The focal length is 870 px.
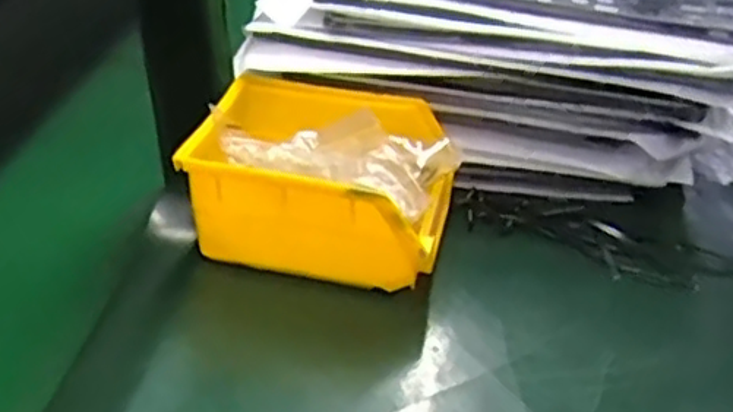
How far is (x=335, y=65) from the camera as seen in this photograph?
0.528m

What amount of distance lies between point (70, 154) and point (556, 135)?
33.1cm

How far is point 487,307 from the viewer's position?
1.544ft

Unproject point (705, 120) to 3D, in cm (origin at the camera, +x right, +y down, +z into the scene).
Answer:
(19.4, -4.9, 50.9)

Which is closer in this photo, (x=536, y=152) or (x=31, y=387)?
(x=31, y=387)

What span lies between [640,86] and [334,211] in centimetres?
18.9

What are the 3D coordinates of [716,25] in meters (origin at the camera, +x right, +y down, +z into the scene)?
(0.198, -0.103, 0.503)

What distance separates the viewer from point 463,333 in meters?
0.458

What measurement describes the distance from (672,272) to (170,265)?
28.4 centimetres

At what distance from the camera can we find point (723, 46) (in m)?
0.483

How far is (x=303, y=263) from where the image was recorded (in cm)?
48.3

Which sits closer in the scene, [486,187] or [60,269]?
[60,269]

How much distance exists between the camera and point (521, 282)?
1.615 ft

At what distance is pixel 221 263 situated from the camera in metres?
0.490

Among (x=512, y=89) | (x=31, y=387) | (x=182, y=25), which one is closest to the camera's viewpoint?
(x=31, y=387)

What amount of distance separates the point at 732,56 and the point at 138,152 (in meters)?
0.373

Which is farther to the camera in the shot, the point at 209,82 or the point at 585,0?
the point at 585,0

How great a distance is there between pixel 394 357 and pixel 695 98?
0.735 feet

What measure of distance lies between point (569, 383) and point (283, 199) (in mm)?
170

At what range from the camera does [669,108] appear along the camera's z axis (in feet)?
1.645

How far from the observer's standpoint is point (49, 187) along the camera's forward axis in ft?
1.875

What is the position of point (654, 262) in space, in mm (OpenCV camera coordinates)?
(165, 32, 510)

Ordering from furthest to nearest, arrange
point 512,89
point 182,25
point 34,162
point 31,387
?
1. point 34,162
2. point 512,89
3. point 182,25
4. point 31,387
